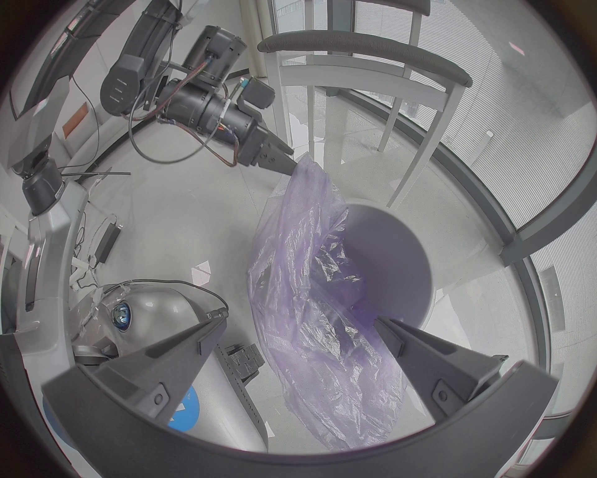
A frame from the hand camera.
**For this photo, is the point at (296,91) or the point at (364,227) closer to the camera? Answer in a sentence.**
The point at (364,227) is nearer the lens.

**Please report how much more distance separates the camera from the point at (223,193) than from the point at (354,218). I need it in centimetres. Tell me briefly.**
Around 32.0 cm deeper.

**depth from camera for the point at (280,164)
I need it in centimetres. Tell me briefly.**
20.5 cm, roughly.

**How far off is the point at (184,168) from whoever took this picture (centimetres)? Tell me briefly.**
About 70.7 cm from the camera.

